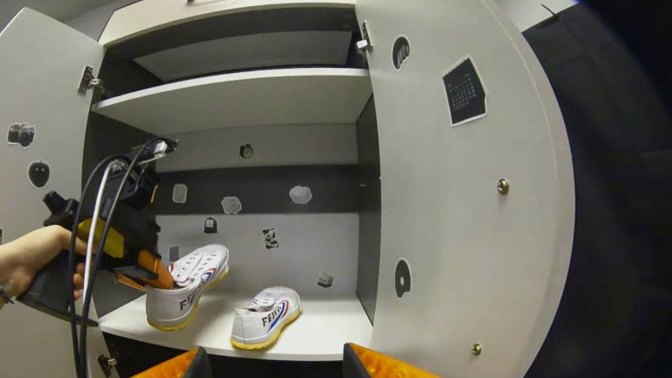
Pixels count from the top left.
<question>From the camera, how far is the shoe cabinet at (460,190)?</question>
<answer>The depth is 0.171 meters.</answer>
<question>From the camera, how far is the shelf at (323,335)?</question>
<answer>The depth is 0.390 meters.</answer>
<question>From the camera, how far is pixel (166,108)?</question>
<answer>The depth is 0.430 meters.</answer>
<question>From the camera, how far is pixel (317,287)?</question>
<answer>The depth is 0.607 meters.</answer>
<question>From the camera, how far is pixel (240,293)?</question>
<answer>The depth is 0.568 meters.</answer>
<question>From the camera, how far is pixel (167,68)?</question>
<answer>The depth is 0.525 meters.</answer>
